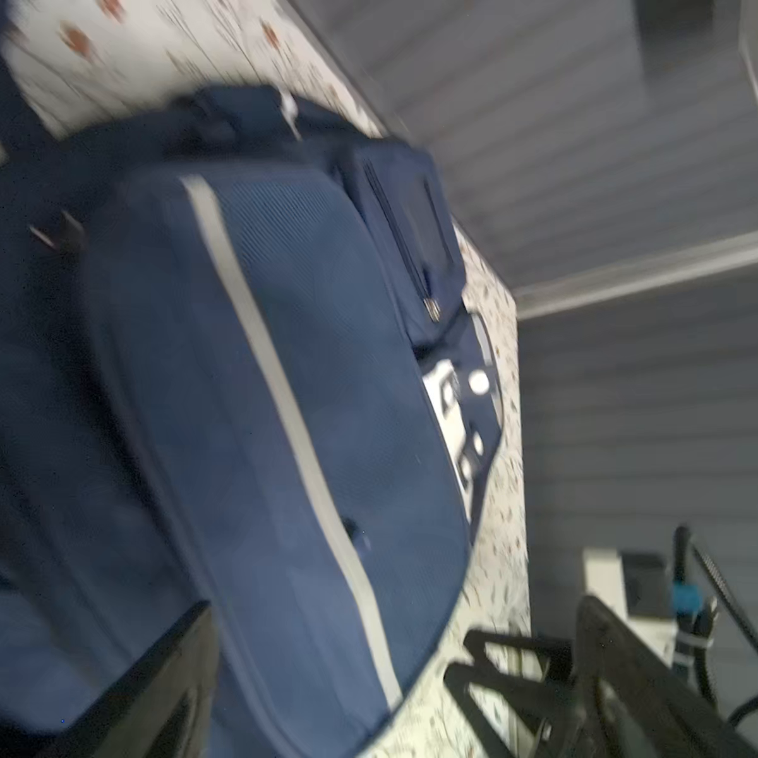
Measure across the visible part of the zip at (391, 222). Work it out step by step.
Real size ≈ 11.3 cm
Opposite edges: (365, 167), (438, 320)
Size in the image = √((438 − 365)² + (320 − 167)²) = 170 px
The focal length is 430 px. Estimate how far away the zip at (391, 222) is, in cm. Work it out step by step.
Depth = focal length × real size / size in the image = 430 × 11.3 / 170 = 28.6 cm
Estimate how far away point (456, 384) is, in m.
0.342
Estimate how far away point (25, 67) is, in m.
0.219
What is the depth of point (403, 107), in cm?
52.7
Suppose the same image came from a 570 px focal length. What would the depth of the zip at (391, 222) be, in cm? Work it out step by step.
Depth = focal length × real size / size in the image = 570 × 11.3 / 170 = 37.9 cm
